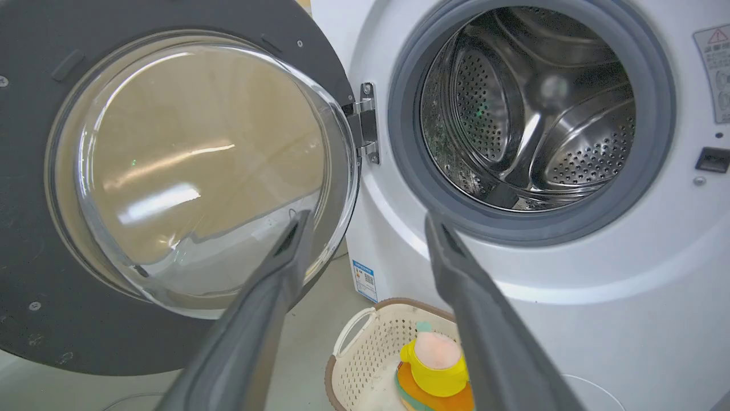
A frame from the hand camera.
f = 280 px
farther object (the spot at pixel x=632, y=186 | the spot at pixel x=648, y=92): the spot at pixel x=632, y=186
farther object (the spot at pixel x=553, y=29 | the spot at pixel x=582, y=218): the spot at pixel x=553, y=29
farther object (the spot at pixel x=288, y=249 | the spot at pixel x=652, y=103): the spot at pixel x=652, y=103
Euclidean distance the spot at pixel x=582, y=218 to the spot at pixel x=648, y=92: 0.147 meters
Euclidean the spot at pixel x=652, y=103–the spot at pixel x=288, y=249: 0.346 meters
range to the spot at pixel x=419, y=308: 0.541 meters
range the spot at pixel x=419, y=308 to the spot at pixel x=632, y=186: 0.381 meters
